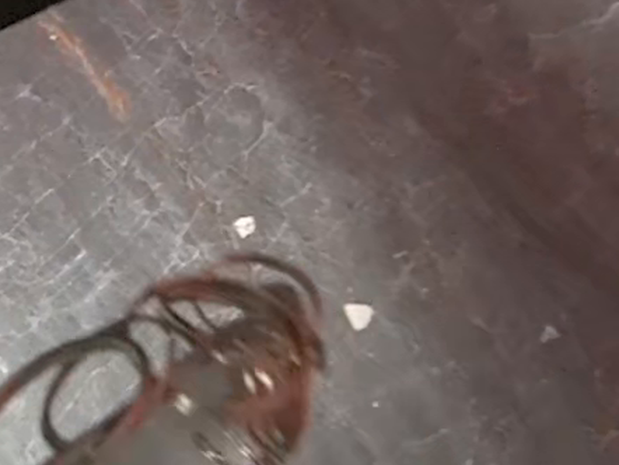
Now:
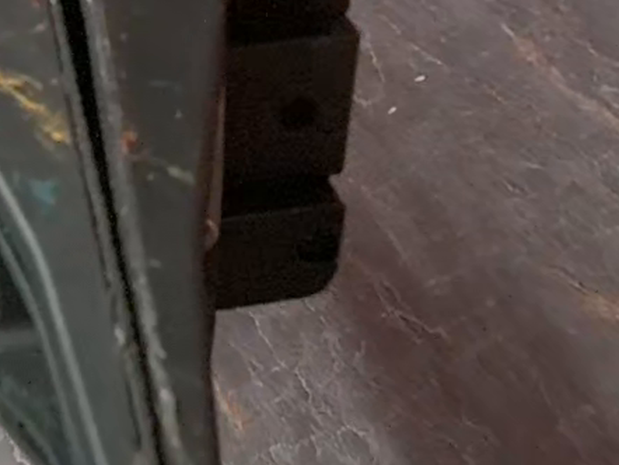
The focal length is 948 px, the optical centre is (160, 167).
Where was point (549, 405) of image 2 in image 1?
[449, 13]
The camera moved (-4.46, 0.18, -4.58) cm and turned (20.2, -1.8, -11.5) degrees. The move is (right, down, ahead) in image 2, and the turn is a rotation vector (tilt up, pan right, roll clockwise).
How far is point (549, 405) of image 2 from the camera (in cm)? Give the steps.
Match in image 1: (449, 13)
Lens distortion: small, but non-square pixels can throw off triangulation
Estimated depth ≈ 38.4 cm
